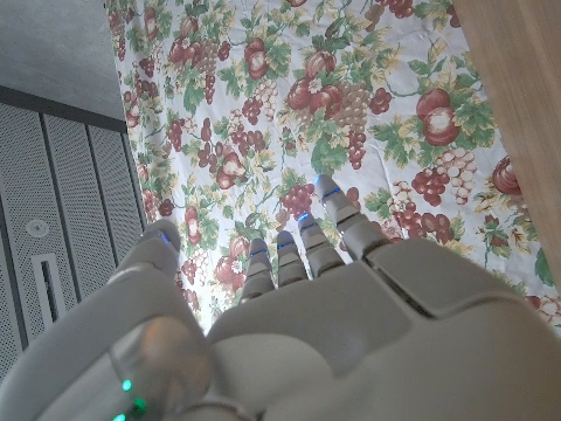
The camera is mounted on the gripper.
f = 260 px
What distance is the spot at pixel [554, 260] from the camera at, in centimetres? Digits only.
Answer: 38.8
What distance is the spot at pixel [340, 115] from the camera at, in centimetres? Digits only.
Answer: 54.5
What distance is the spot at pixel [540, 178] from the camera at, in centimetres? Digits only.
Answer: 35.8
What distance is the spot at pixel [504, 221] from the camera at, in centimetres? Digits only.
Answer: 43.4
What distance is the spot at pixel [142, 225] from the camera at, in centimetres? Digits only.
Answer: 149.2
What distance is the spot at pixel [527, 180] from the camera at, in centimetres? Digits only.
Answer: 39.5
